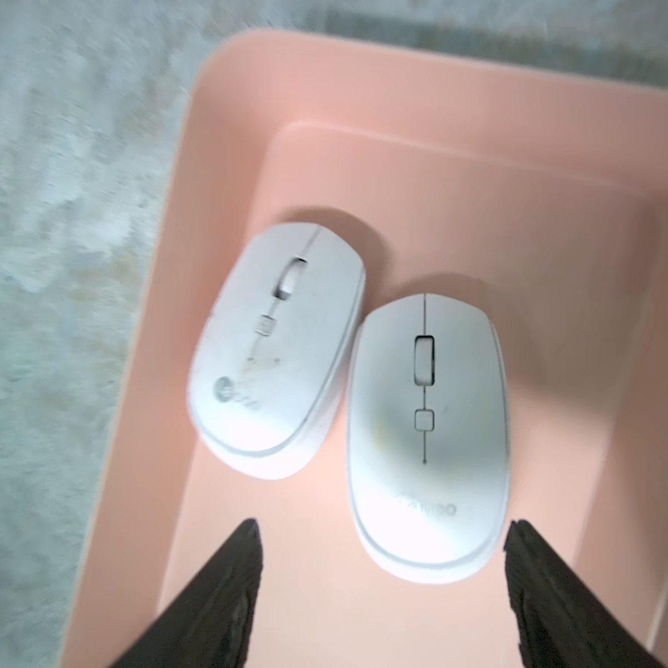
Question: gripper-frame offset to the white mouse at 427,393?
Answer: Right: 1.7 cm / up: 1.1 cm / forward: 4.6 cm.

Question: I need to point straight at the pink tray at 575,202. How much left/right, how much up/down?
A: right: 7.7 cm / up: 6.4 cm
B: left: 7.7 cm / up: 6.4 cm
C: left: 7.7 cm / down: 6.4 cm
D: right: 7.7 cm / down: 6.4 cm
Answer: A

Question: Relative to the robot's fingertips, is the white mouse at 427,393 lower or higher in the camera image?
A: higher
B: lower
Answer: A

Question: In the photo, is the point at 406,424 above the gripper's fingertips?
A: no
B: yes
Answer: B

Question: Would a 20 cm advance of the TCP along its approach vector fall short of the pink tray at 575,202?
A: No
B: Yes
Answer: A

